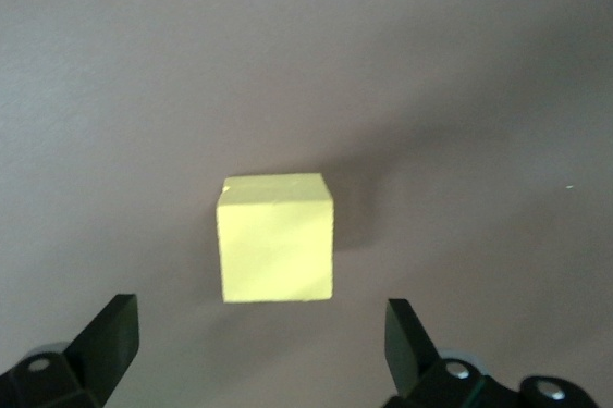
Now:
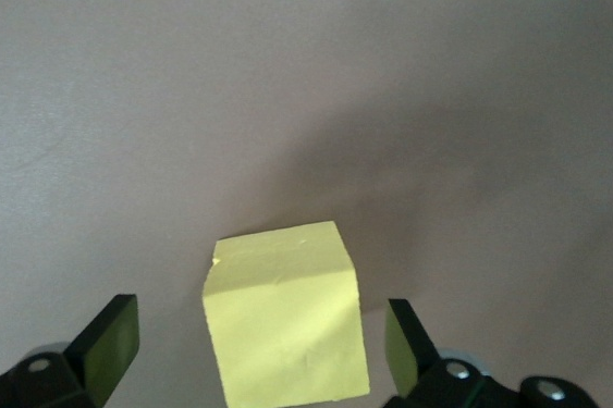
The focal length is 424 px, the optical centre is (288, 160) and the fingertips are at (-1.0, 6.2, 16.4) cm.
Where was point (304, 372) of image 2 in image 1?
[285, 275]
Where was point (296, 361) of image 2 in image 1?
[280, 266]
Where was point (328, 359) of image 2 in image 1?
[304, 267]
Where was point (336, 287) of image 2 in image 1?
[318, 212]
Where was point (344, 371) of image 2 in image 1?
[314, 278]
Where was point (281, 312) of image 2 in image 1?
[274, 226]
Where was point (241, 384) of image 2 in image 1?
[236, 279]
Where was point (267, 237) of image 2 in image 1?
[267, 178]
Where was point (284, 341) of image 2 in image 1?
[273, 248]
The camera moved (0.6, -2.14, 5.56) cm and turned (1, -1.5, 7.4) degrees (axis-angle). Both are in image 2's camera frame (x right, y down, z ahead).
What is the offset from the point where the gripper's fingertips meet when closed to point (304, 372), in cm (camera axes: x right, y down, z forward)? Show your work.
Same point in image 1: (285, 275)
Lens distortion: small
With the camera's turn undone = (285, 275) rotated by (-1, 1.5, -7.4) degrees = (311, 282)
Parallax in y = 282 - 372 = -90 px
Pixels from centre = 282 - 160 = 122 px
Depth = (focal length * move down - pixels from centre * move ahead) / parallax = (424 * (-2.14) - 122 * 5.56) / (-90) = (-907.36 - 678.32) / (-90) = -1585.68 / (-90) = 17.6 cm
Right of the camera = (x - centre x) * depth / focal length = (304 - 288) * 17.6 / 424 = 0.7 cm
Down from the camera = (y - centre y) * depth / focal length = (372 - 160) * 17.6 / 424 = 8.8 cm
From the fingertips = (right, down, depth) - fingertips = (0.7, 8.8, 17.6) - (-1.0, 6.2, 16.4) = (1.7, 2.6, 1.2) cm
Between the fingers? no
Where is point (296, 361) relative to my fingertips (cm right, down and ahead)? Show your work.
Same point in image 1: (280, 266)
Lens distortion: small
With the camera's turn undone = (280, 266) rotated by (-1, 1.5, -7.4) degrees = (305, 273)
Parallax in y = 273 - 361 = -88 px
Pixels from centre = 273 - 160 = 113 px
Depth = (focal length * move down - pixels from centre * move ahead) / parallax = (424 * (-2.14) - 113 * 5.56) / (-88) = (-907.36 - 628.28) / (-88) = -1535.64 / (-88) = 17.5 cm
Right of the camera = (x - centre x) * depth / focal length = (296 - 288) * 17.5 / 424 = 0.3 cm
Down from the camera = (y - centre y) * depth / focal length = (361 - 160) * 17.5 / 424 = 8.3 cm
From the fingertips = (right, down, depth) - fingertips = (0.3, 8.3, 17.5) - (-1.0, 6.2, 16.4) = (1.3, 2.1, 1.1) cm
Between the fingers? no
